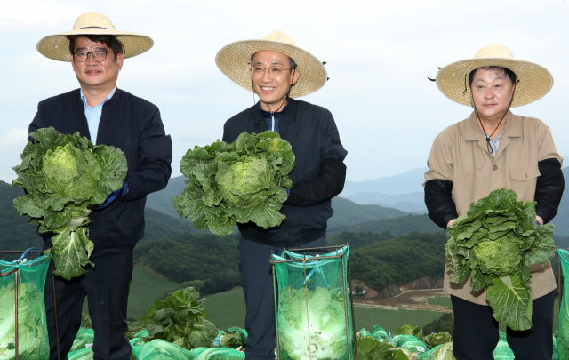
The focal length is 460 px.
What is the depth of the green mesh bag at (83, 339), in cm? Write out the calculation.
Opposite edges: (82, 327), (72, 351)
Physical size ~ 30.2 cm
Apparent size = sqrt((82 - 72)**2 + (351 - 327)**2) = 26 px
Distance from the camera = focal length * physical size / apparent size = 460 * 30.2 / 26 = 534.3 cm
